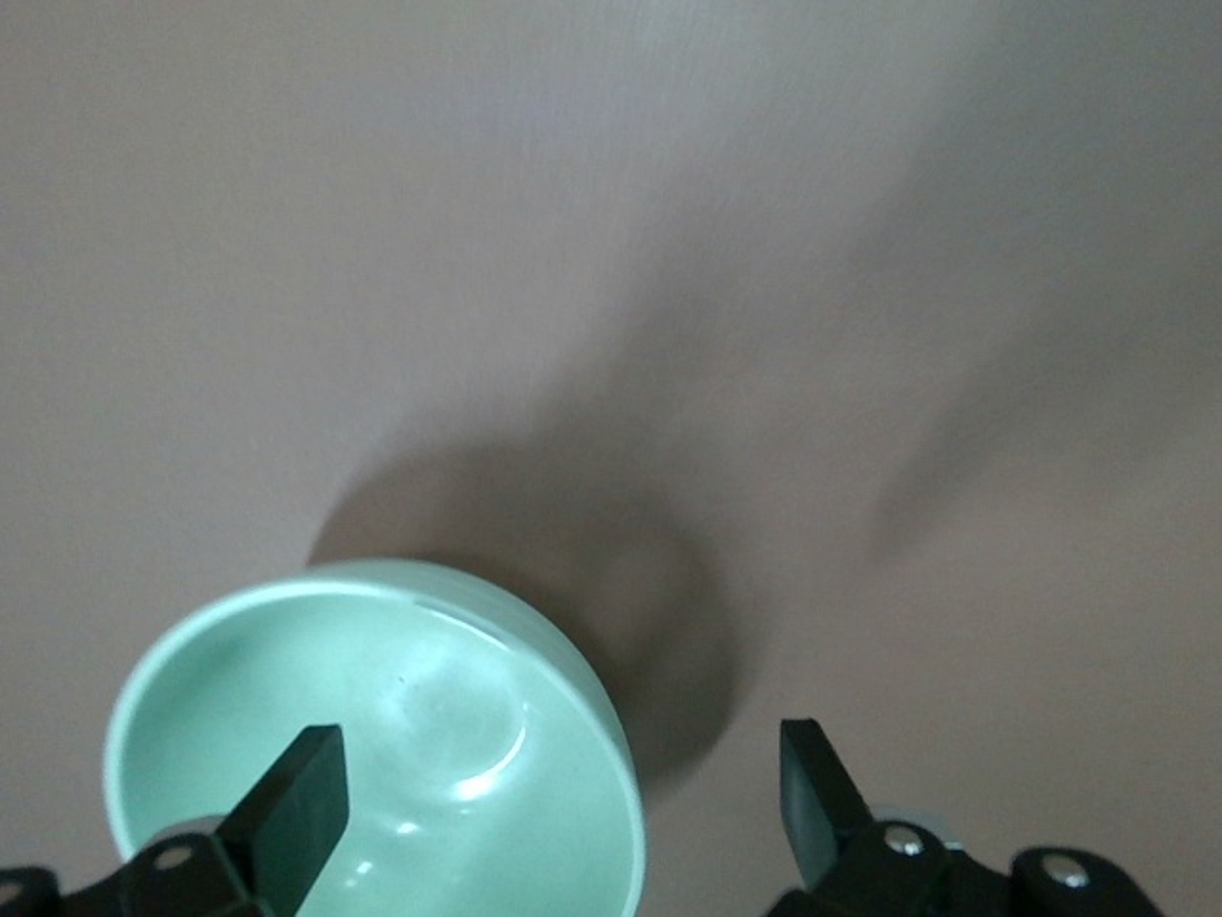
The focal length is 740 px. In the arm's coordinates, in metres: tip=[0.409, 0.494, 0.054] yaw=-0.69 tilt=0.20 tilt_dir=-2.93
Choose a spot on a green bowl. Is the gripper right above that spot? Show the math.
Green bowl: pixel (493, 791)
Where the gripper would land: (587, 661)
Offset right in the picture ≈ -0.031 m
Offset up in the picture ≈ -0.053 m
Picture right, in the arm's axes = (cos(yaw), sin(yaw)) = (cos(-0.69), sin(-0.69)) = (0.771, -0.637)
Picture up, in the arm's axes = (-sin(yaw), cos(yaw)) = (0.637, 0.771)
Move = offset right × picture right + offset up × picture up = -0.031 × (0.771, -0.637) + (-0.053) × (0.637, 0.771) = (-0.058, -0.021) m
New position = tip + move = (0.409, 0.494) + (-0.058, -0.021) = (0.351, 0.473) m
Distance to move = √((-0.058)² + (-0.021)²) = 0.062 m
Lined up (within 0.02 m)? 0.062 ≥ 0.02, so no
